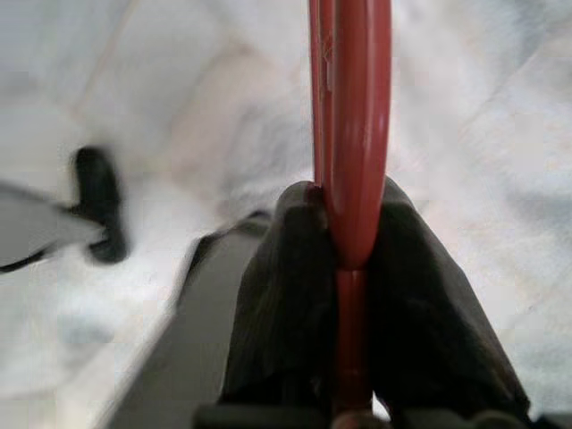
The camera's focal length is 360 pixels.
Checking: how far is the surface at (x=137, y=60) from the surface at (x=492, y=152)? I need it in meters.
0.614
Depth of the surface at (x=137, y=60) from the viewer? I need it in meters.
0.577
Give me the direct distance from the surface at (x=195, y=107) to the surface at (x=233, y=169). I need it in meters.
0.117
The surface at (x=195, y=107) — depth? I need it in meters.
0.591
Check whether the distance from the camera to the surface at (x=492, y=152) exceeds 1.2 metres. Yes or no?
no
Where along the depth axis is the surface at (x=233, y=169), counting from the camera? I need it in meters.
0.609
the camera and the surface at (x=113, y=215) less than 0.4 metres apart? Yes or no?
no
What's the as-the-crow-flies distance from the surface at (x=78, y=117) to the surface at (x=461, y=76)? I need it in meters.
0.636
